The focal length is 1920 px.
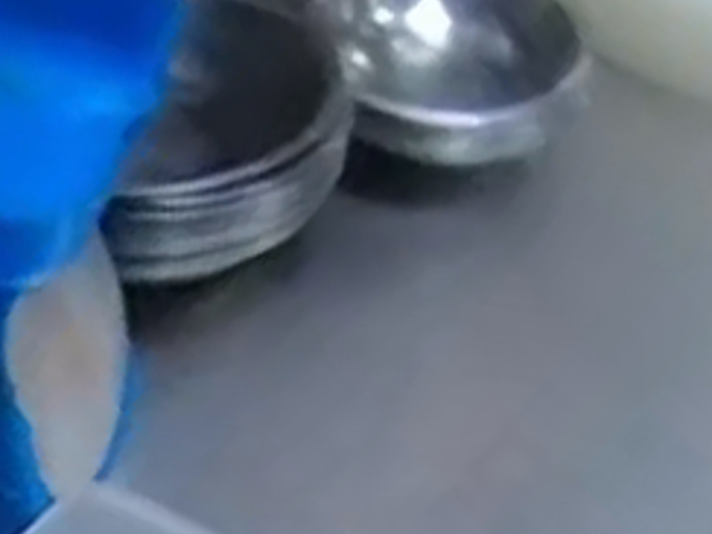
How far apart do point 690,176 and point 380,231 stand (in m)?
0.165

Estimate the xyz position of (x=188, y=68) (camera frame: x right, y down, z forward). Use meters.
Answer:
(-0.082, -0.097, 0.940)

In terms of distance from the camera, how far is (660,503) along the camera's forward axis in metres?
0.808

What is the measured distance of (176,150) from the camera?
917mm

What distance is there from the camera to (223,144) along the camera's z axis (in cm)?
91.3

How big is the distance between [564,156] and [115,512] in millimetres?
393

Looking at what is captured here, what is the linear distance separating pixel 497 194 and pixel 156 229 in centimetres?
20.4

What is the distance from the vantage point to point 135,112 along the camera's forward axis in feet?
2.232

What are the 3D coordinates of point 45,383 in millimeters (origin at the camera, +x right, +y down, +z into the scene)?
(-117, 44, 723)

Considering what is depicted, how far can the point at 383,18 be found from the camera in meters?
0.993

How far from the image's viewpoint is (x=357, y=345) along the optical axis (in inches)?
34.08

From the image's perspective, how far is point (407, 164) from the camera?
97.4cm

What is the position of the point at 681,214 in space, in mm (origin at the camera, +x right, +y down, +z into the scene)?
(162, -26, 952)

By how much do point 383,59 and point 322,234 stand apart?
10.9 cm

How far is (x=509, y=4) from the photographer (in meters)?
1.006

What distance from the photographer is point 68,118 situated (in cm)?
70.6
